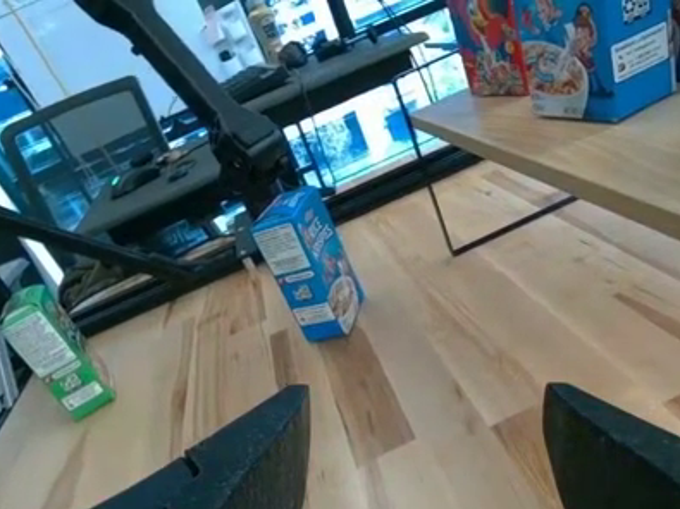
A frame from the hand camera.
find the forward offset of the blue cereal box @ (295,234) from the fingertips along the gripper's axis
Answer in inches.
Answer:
14.0 inches
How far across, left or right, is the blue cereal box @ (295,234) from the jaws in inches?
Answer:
3.2 inches to the left
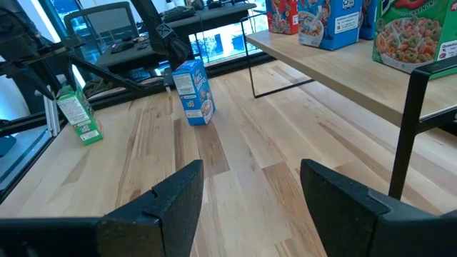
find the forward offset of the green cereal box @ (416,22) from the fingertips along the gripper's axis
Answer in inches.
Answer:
4.1 inches
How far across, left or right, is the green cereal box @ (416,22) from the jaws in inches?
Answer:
5.3 inches to the right
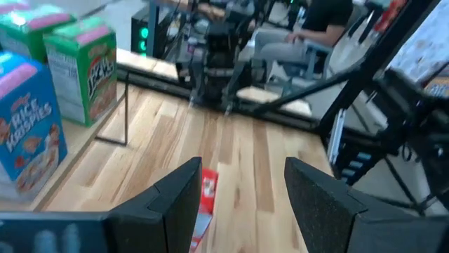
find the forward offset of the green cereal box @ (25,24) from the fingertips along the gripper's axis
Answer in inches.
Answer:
6.5 inches
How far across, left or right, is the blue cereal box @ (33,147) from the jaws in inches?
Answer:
7.6 inches to the left
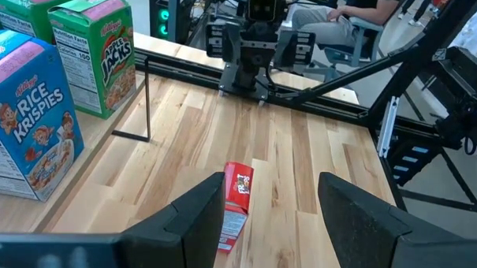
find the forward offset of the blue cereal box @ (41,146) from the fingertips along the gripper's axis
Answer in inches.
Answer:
3.8 inches
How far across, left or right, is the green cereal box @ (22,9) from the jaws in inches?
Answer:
8.7 inches to the left
